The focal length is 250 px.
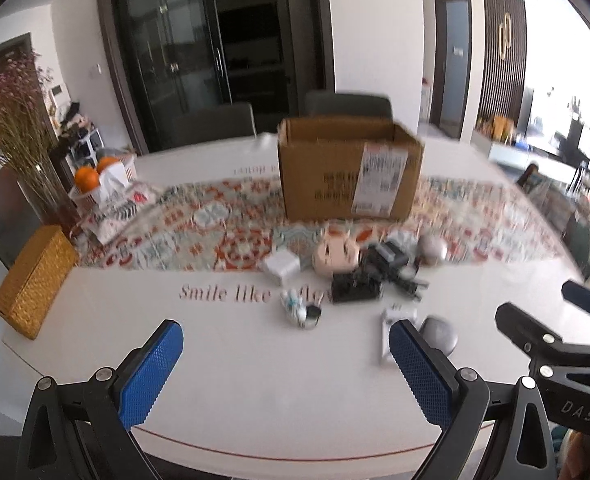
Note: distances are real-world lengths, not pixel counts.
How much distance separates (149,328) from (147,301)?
54 millimetres

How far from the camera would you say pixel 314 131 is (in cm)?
47.7

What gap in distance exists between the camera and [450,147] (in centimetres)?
72.6

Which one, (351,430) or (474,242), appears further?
(474,242)

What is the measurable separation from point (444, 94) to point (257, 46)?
268.6cm

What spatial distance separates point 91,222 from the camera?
463 mm

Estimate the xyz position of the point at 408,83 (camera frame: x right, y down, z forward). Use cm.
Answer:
(75.6, -104.0, 130.3)

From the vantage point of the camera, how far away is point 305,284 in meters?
0.363

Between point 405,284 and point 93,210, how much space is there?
0.673m

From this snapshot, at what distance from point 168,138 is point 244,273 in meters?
1.877

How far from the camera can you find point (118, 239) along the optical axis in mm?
478

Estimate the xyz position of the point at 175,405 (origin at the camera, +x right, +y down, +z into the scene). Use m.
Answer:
(-0.147, 0.205, 0.235)

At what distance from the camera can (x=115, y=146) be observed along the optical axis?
5.267ft

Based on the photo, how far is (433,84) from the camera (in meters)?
2.780

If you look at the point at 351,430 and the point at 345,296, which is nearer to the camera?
the point at 351,430

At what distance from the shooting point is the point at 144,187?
1.748 ft

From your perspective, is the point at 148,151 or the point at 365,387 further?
the point at 148,151
